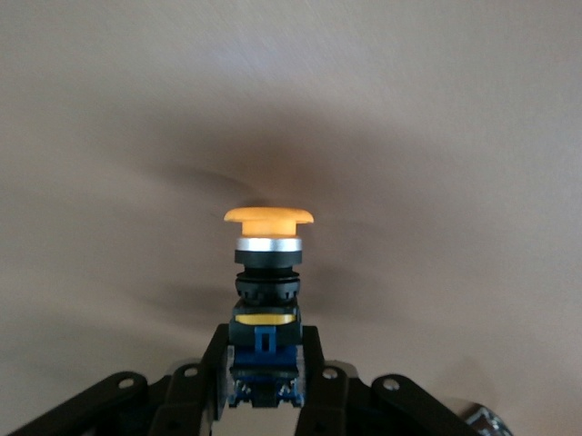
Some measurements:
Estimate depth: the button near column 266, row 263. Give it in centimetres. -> about 14.3 cm
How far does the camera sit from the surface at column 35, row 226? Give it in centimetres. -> about 18.6 cm
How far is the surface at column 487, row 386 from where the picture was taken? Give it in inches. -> about 9.0 in
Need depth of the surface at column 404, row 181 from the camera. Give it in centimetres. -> about 18.0 cm
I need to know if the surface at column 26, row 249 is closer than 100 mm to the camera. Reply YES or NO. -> NO
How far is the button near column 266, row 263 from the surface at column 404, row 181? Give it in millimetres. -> about 85 mm
